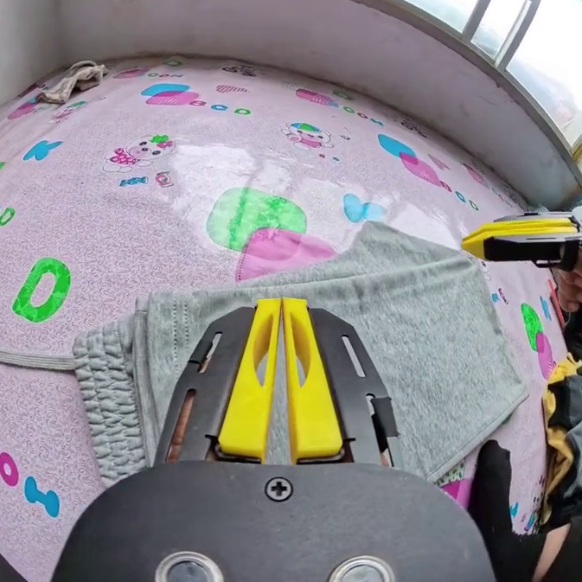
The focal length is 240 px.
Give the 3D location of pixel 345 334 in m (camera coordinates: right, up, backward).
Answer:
(0.023, -0.018, -0.099)

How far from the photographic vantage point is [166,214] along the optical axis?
0.262m

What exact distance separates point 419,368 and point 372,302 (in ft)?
0.292

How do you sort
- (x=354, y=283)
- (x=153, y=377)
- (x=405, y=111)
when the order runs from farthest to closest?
(x=405, y=111) → (x=354, y=283) → (x=153, y=377)

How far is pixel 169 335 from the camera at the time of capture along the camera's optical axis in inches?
6.38

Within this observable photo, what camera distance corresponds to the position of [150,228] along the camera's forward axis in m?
0.247

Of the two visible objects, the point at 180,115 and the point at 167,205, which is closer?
the point at 167,205

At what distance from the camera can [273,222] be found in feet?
0.979

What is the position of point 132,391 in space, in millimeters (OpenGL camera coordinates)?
(-118, -74, -147)

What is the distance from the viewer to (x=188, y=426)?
0.060m

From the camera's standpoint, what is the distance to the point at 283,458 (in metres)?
0.166

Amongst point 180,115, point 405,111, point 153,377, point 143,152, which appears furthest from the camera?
point 405,111

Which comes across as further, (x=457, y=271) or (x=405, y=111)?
(x=405, y=111)

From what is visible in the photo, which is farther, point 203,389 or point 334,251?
point 334,251

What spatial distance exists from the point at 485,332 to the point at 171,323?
0.411 meters

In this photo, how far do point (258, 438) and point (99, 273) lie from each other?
0.247 meters

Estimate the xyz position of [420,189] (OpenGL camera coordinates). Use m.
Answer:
(0.284, 0.221, -0.468)

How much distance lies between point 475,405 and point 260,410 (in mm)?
309

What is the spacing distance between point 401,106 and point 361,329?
40.44 inches

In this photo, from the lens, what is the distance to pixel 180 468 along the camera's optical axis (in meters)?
0.045

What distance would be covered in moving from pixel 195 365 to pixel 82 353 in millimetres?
136

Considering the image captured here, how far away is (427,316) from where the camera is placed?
0.272 metres

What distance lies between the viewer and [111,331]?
0.154m
